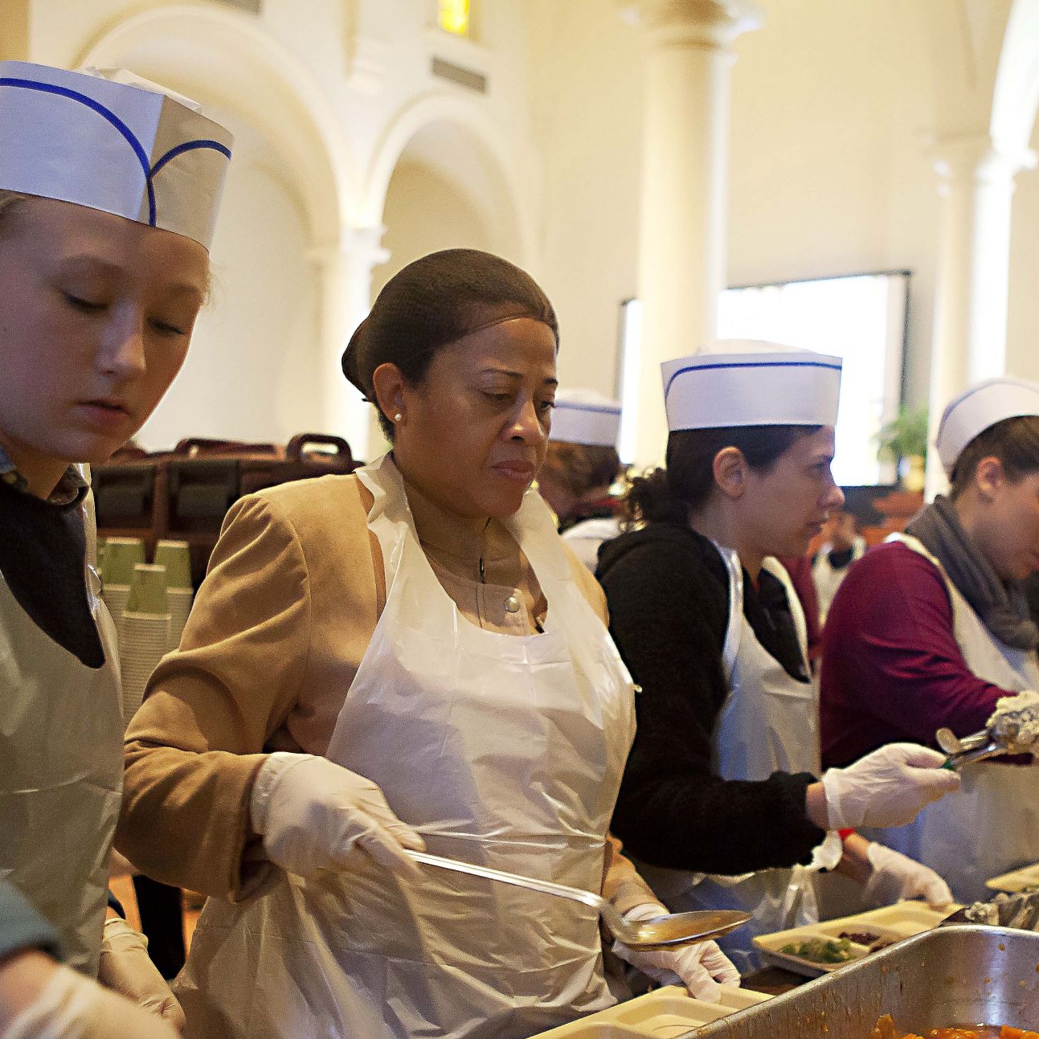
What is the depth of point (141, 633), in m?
2.711
